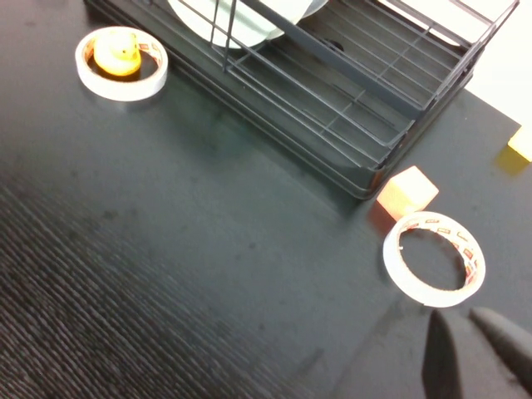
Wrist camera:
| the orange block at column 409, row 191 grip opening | 5.2cm |
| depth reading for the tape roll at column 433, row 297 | 46.3cm |
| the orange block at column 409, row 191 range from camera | 49.9cm |
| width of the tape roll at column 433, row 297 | 9.3cm |
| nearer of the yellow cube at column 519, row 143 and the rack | the rack |
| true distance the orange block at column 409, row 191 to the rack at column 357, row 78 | 12.9cm |
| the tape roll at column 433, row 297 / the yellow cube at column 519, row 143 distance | 27.2cm |
